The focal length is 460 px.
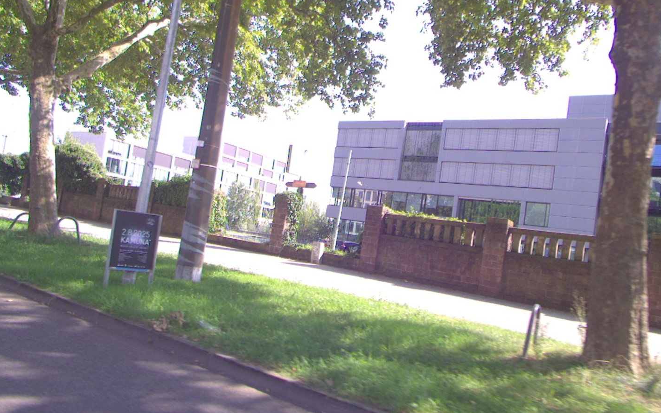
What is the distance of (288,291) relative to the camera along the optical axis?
9531 millimetres

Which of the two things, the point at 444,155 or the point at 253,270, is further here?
the point at 444,155

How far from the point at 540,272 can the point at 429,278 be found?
12.2ft

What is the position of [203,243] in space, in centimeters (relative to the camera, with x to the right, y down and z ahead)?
(-262, 75, 977)

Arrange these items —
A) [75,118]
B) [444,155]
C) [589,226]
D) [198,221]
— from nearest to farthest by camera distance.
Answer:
[198,221], [75,118], [589,226], [444,155]

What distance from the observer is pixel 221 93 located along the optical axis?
391 inches

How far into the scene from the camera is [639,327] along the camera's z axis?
521 cm

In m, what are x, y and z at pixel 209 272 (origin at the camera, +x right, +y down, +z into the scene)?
(-2.79, 1.48, 10.93)

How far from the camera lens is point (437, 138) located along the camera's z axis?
177 ft

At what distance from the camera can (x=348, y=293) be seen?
10078 millimetres

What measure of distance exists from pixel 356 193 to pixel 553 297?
52.3m

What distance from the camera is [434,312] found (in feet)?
30.7

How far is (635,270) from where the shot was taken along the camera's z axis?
5.27 metres

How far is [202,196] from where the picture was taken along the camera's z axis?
31.8 feet

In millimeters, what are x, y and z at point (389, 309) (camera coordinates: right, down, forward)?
(1186, 1976, 9065)

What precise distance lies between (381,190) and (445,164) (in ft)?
28.6

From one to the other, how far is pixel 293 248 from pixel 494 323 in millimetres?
11390

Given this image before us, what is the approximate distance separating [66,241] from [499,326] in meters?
11.0

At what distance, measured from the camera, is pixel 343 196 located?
3578cm

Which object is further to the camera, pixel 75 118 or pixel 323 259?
pixel 75 118

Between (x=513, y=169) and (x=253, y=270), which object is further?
(x=513, y=169)

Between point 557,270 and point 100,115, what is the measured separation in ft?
87.1

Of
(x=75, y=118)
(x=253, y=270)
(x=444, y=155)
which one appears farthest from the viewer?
(x=444, y=155)
